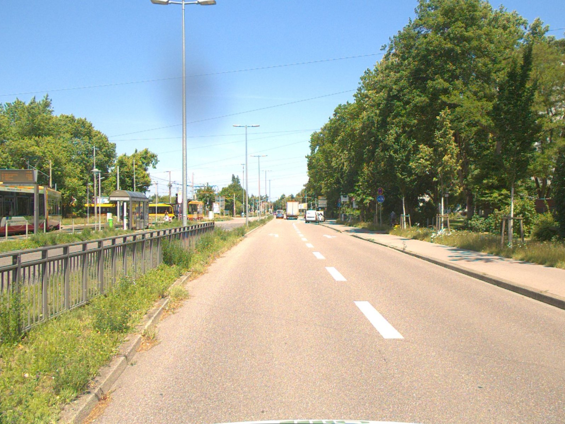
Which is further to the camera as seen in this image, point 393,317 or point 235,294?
point 235,294

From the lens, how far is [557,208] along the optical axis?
2365 centimetres

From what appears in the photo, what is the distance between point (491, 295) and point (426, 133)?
109 ft

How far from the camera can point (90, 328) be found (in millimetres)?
6802

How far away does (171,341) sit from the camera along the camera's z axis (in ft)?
22.1

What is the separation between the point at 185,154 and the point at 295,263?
6.25 meters

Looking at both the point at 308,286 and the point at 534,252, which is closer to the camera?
the point at 308,286

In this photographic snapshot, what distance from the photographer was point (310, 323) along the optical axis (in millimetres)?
7864

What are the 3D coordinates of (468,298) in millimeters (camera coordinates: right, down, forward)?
(3435, 1522, 10461)

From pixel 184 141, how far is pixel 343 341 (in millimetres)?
14880

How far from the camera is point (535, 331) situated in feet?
24.9

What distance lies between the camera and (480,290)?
1147 cm

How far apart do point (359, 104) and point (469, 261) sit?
51.2m

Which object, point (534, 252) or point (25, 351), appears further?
point (534, 252)

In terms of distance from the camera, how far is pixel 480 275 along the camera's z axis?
45.4ft

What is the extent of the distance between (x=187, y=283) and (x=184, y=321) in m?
3.96

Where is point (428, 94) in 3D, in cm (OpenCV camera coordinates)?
(971, -746, 3780)

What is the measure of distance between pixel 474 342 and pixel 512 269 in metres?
8.08

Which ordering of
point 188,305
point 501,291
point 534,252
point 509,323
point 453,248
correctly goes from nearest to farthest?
1. point 509,323
2. point 188,305
3. point 501,291
4. point 534,252
5. point 453,248

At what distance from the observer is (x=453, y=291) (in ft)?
37.3

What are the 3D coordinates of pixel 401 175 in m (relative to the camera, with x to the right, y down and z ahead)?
(7.83, -2.29, 37.41)

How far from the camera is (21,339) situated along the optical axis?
19.6 ft

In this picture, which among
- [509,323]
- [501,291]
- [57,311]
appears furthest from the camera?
[501,291]
